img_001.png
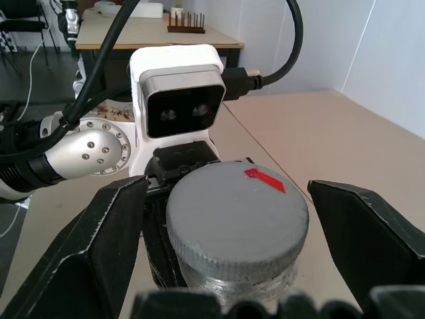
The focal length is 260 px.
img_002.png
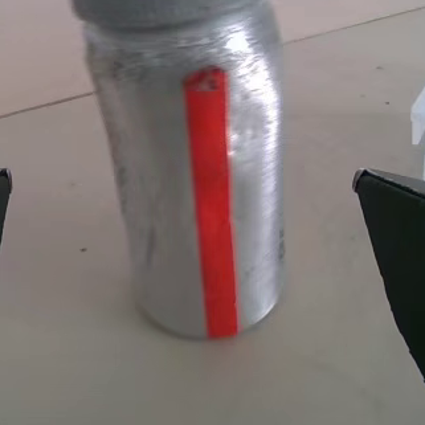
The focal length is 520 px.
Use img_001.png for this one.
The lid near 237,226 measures 48 mm across.
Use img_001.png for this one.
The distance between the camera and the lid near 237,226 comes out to 84 mm.
